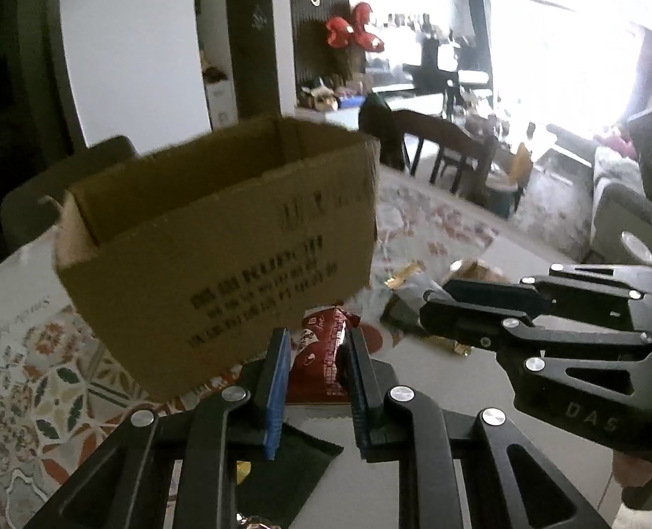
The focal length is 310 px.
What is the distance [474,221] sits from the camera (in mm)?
405

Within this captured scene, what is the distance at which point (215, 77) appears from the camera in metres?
2.965

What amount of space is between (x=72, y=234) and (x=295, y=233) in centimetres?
16.5

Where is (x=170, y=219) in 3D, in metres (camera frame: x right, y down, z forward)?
(-0.078, -0.023, 0.138)

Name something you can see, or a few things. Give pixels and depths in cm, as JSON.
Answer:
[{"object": "open brown cardboard box", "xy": [231, 231], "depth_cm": 16.7}, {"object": "dark green packet", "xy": [286, 473], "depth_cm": 16.9}, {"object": "red snack packet", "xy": [323, 359], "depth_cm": 12.0}]

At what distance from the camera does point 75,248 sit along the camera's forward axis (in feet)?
0.516

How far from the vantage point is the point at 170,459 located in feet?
0.202

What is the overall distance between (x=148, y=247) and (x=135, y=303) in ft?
0.122

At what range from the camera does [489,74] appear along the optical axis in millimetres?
3342

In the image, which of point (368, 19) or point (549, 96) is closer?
point (368, 19)

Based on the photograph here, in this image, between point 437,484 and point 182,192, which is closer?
point 437,484

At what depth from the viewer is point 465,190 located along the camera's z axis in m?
0.552

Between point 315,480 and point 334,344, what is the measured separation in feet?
0.400

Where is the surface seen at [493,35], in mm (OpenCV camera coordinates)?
(2461, -3291, 2952)

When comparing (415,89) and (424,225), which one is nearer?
(424,225)

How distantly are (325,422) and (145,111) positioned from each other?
138.4cm

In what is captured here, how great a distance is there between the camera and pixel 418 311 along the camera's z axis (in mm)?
155

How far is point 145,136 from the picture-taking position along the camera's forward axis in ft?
3.585
